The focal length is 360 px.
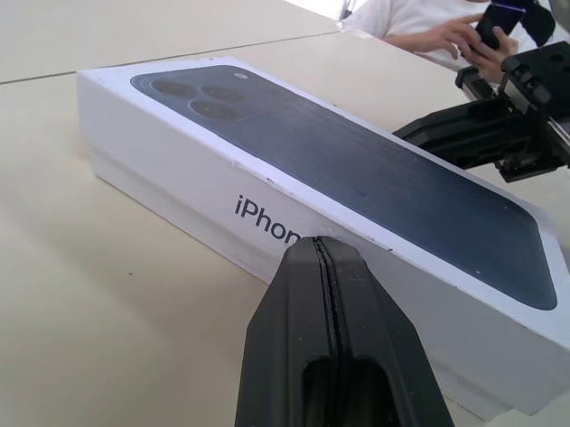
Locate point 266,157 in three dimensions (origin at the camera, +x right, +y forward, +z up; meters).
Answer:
(-0.006, 0.113, 0.018)

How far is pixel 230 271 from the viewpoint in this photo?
14.1cm

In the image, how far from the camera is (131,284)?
127mm

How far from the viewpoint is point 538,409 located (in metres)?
0.10

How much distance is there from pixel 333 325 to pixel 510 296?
0.06 metres

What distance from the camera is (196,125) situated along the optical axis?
117mm

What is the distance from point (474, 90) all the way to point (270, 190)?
147 mm

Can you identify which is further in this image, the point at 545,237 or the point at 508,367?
the point at 545,237

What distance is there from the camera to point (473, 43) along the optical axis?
84.1cm

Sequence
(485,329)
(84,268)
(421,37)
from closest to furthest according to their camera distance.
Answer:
(485,329)
(84,268)
(421,37)

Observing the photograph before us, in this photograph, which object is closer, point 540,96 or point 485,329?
point 485,329

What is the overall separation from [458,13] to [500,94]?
3.217 ft

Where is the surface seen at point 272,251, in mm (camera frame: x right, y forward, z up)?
(-4, 115, -12)

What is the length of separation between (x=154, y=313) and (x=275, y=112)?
9.5cm

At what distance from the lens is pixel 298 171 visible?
113 mm

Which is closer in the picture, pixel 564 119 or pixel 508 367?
pixel 508 367

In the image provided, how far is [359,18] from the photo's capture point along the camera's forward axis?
993 mm

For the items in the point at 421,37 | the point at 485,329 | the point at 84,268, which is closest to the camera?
the point at 485,329

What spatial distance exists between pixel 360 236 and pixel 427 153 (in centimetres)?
9.9

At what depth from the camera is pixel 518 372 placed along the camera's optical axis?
95 mm

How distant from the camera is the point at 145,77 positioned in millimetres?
143

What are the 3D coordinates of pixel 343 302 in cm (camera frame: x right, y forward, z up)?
(1.1, 6.5, -1.7)

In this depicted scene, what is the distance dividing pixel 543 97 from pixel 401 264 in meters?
0.12
